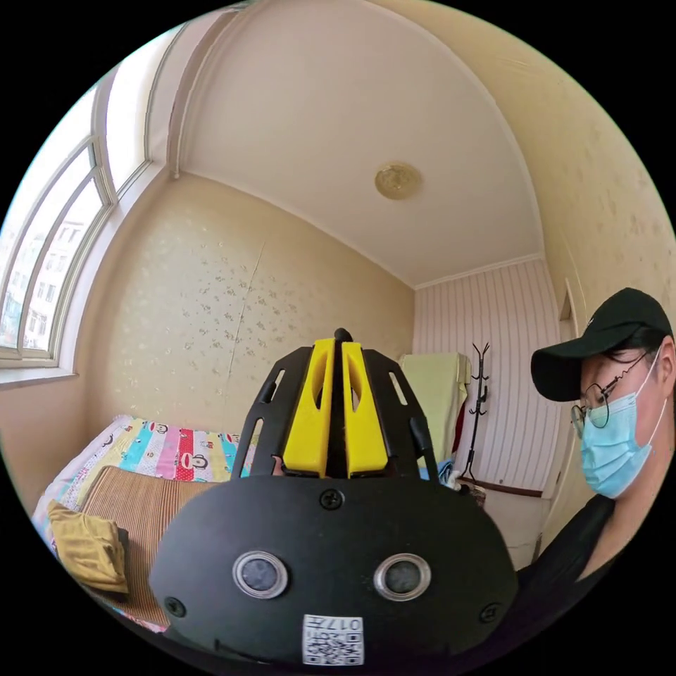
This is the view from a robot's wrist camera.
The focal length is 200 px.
Query: How far is the spot at pixel x=406, y=320 beyond the spot at pixel x=295, y=273 as seen from the camera? Give it in metres. Tell me briefly.
Result: It's 1.07 m deeper.
Query: Which is nearer in depth, the spot at pixel x=452, y=324 or the spot at pixel x=482, y=453? Tell me briefly.
Result: Looks like the spot at pixel x=482, y=453.
Query: depth from camera for the spot at pixel x=365, y=301
Give it in metres. Tell me briefly.
Result: 2.96 m from the camera.
Query: Compute the depth of the spot at pixel x=261, y=305 in camera coordinates. Give it in metres. Tell me briefly.
Result: Its depth is about 2.13 m.
Query: In the actual world, the spot at pixel x=365, y=301 is how far from the spot at pixel x=452, y=324? Give it in metres. Tell me briefly.
Result: I'd say 1.50 m.
